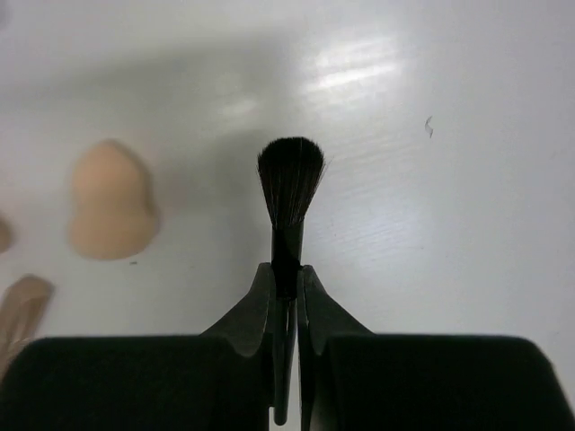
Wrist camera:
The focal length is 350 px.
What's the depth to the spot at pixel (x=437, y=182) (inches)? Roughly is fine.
7 in

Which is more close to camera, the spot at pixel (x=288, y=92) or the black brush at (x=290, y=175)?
The black brush at (x=290, y=175)

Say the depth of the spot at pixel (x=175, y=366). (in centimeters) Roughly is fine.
3 cm

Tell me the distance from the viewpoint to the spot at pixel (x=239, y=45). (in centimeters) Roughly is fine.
16 cm

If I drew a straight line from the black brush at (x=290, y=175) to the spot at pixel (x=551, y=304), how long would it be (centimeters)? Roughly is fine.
21 cm

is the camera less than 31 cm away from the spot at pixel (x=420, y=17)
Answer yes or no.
Yes

